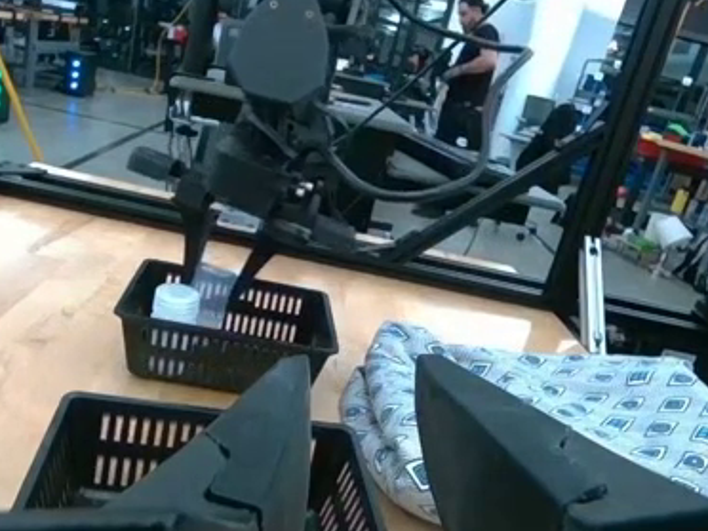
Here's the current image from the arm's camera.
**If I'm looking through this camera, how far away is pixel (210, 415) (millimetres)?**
Around 325 millimetres

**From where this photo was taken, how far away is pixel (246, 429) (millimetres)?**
Around 75 millimetres

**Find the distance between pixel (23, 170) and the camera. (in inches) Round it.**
Around 31 inches

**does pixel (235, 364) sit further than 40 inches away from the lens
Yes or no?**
No

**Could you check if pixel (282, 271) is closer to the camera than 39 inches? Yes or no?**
Yes

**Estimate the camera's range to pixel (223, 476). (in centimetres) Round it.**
Around 6 centimetres

